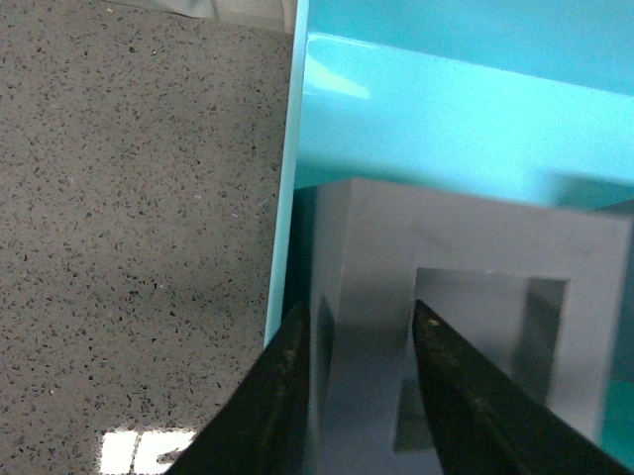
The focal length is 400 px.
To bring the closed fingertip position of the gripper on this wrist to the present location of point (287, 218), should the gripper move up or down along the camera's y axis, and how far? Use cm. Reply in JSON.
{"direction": "up", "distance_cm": 2.6}

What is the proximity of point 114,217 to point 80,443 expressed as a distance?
0.356 feet

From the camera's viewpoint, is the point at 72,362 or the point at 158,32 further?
the point at 158,32

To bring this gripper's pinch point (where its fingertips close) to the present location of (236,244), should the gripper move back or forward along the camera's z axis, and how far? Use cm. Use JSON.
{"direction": "forward", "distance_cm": 11.0}

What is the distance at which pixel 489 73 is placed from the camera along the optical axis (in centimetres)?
25.8

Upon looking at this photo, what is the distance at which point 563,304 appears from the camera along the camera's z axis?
0.352 feet

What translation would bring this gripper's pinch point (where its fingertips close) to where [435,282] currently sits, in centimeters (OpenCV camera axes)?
(2.2, -0.8, 0.7)

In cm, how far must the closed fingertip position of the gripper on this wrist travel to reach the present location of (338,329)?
1.0

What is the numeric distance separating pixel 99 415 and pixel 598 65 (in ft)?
1.143

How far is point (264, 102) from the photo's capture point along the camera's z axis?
0.754ft

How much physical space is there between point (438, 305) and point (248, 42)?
20.1 cm

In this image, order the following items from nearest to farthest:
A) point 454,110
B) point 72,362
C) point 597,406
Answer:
1. point 597,406
2. point 72,362
3. point 454,110

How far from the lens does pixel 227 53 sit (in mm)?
231

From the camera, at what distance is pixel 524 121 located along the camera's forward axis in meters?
0.258

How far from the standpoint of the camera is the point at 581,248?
4.21 inches

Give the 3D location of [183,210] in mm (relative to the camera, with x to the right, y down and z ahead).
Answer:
(-70, -18, 210)

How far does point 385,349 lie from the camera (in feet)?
0.316

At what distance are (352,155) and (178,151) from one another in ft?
0.318

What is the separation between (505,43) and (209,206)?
200mm

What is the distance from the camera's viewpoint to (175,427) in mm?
189

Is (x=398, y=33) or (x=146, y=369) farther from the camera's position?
(x=398, y=33)

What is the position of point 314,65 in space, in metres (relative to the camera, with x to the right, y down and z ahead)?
(-0.001, -0.106, 0.234)

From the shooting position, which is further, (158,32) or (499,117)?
(499,117)

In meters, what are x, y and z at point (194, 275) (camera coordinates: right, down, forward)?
(-0.063, 0.017, 0.204)

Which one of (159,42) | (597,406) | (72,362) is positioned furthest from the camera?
(159,42)

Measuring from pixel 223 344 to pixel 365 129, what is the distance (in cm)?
14.6

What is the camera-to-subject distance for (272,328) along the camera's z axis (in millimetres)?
115
